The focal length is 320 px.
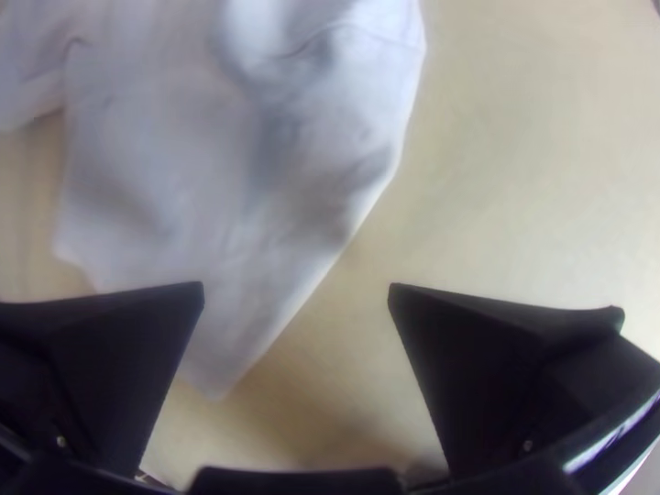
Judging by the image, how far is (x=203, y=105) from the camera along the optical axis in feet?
0.430

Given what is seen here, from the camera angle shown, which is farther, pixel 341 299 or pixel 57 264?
pixel 57 264

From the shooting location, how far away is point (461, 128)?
4.79 inches

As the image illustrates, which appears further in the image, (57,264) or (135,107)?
(57,264)

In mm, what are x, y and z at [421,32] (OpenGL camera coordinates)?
(45, 98, -117)

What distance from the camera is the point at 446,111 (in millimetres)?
121

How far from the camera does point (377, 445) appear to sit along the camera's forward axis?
14.5 cm

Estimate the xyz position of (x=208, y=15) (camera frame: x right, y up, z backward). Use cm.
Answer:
(-6.4, 12.6, -12.8)

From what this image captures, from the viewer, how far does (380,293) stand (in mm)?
135

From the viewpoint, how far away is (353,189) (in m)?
0.128

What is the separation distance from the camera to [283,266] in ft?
0.453

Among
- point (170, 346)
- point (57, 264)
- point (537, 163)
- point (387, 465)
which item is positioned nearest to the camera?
point (170, 346)

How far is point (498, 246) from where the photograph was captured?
12.6cm

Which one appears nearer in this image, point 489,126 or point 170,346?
point 170,346

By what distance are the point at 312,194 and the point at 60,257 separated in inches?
7.49

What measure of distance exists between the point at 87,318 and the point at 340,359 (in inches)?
4.44

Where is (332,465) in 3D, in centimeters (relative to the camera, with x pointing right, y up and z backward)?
(0.5, -12.6, -15.0)

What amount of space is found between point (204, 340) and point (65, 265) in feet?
0.412

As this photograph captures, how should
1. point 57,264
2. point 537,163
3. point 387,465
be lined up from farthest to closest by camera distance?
point 57,264
point 387,465
point 537,163

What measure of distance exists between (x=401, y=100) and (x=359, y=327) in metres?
0.100

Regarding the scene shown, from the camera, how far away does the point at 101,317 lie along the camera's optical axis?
0.053 meters

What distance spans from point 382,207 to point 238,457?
6.67 inches

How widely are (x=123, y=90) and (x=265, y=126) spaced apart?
102mm
